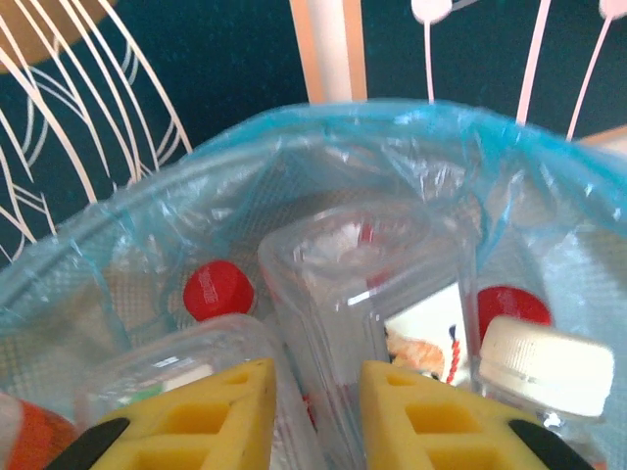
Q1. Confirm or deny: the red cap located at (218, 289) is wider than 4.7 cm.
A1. no

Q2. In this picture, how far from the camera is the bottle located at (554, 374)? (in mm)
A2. 104 mm

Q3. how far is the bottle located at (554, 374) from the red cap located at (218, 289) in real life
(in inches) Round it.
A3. 5 in

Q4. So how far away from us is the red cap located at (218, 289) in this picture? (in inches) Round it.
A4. 7 in

